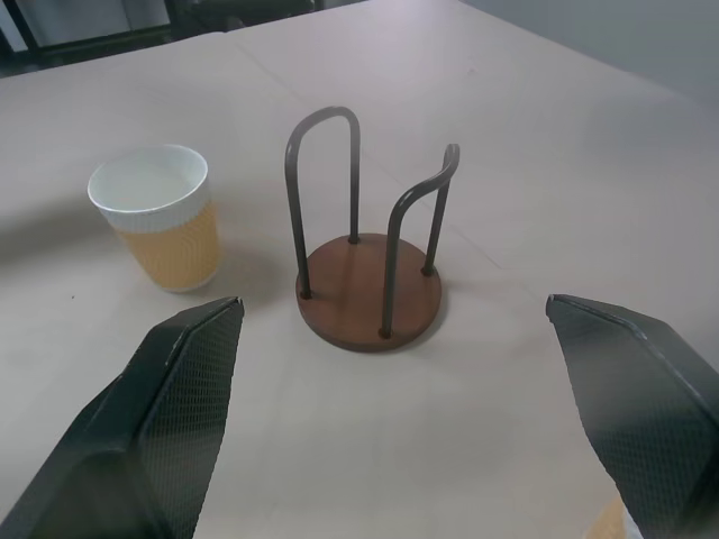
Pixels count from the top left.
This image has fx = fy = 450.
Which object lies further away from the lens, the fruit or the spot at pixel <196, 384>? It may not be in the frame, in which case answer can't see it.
can't see it
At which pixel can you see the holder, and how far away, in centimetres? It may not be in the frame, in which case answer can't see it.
<369, 239>, 35.2 cm
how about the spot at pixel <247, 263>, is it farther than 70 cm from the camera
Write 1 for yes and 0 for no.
0
